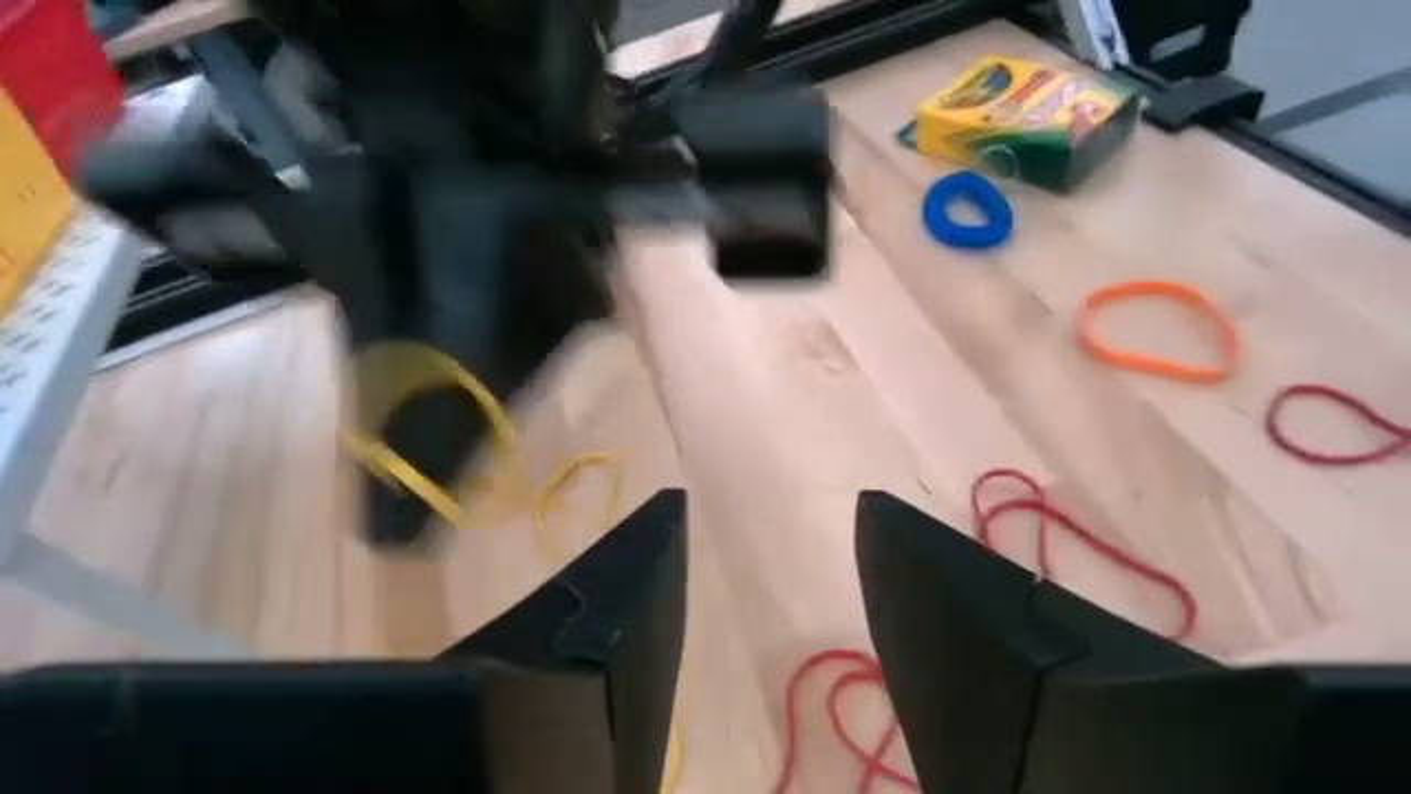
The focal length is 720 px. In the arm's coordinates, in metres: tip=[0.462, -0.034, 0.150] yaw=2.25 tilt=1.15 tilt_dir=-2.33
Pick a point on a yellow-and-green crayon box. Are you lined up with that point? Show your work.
Yellow-and-green crayon box: pixel (1030, 120)
Where the gripper would land if lowered vertically: below the image
Gap right in the image ~ 0.134 m
Gap up in the image ~ 0.316 m
Image right, in the arm's axes = (cos(yaw), sin(yaw)) = (cos(2.25), sin(2.25)) = (-0.628, 0.778)
Image up, in the arm's axes = (-sin(yaw), cos(yaw)) = (-0.778, -0.628)
Move = gap right * image right + gap up * image up = 0.134 * (-0.628, 0.778) + 0.316 * (-0.778, -0.628) = (-0.330, -0.094) m
New position = tip + move = (0.462, -0.034) + (-0.330, -0.094) = (0.132, -0.128) m
Distance to move = sqrt((-0.330)**2 + (-0.094)**2) = 0.343 m
Lined up (within 0.02 m)? 0.343 >= 0.02, so no
